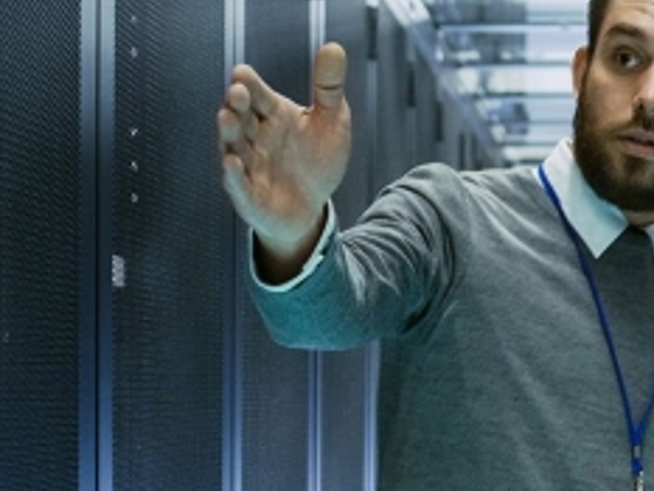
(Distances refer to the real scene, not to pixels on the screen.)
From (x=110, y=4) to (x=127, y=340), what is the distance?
387mm

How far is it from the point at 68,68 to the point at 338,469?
2.02 metres

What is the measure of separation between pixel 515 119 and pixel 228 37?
5.86m

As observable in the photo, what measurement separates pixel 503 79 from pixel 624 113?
5230 millimetres

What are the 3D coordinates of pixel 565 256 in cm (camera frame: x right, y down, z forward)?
(26, 1, 164)

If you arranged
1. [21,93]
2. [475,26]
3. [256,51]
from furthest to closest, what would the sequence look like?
[475,26] → [256,51] → [21,93]

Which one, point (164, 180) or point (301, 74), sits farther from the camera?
point (301, 74)

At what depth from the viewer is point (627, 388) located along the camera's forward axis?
5.18 feet

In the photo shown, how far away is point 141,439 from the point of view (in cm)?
188

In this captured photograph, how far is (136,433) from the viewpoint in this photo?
1849 millimetres

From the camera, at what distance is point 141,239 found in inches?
72.3

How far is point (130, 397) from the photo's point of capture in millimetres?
1819

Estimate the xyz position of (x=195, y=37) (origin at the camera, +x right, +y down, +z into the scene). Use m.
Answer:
(-0.17, -0.28, 2.08)

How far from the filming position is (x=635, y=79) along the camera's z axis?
164cm

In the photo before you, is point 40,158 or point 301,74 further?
point 301,74

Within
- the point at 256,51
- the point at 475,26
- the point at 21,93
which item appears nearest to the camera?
the point at 21,93

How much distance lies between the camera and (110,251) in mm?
1721

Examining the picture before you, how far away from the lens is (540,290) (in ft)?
5.26

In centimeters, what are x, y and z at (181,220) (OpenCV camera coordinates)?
(-19, -3, 200)

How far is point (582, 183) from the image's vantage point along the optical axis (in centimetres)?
164

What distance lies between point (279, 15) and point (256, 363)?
0.60 m

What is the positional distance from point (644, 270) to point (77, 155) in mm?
626
